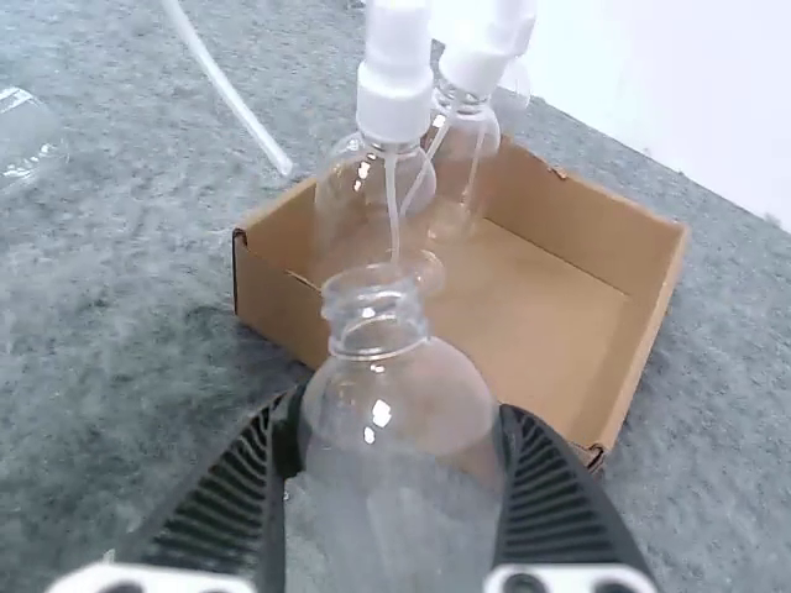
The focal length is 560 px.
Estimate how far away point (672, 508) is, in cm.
21.0
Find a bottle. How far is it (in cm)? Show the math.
Location: (402, 439)
Edge pixels: (302, 428), (499, 428)
Apparent size = 499 - 302 = 197 px
Physical size ~ 4.2 cm
Distance from the camera = focal length * physical size / apparent size = 560 * 4.2 / 197 = 11.9 cm
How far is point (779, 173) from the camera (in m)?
0.385
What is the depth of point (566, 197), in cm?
29.5
